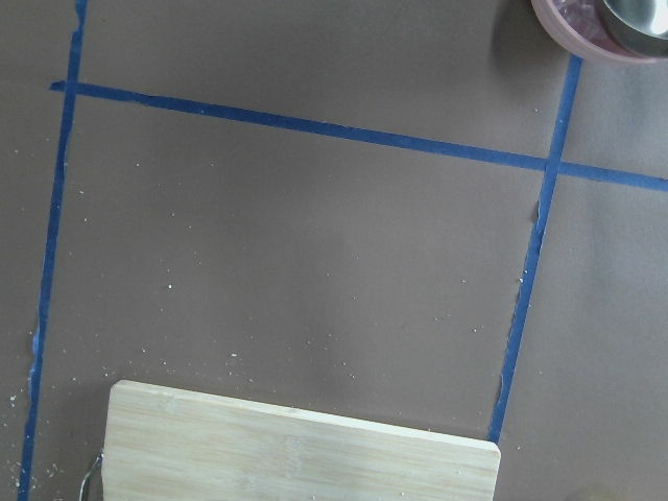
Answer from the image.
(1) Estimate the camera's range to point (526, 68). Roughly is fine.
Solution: Approx. 38 centimeters.
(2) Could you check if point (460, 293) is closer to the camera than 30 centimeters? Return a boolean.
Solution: False
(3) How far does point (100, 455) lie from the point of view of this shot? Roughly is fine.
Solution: Approx. 42 centimeters.
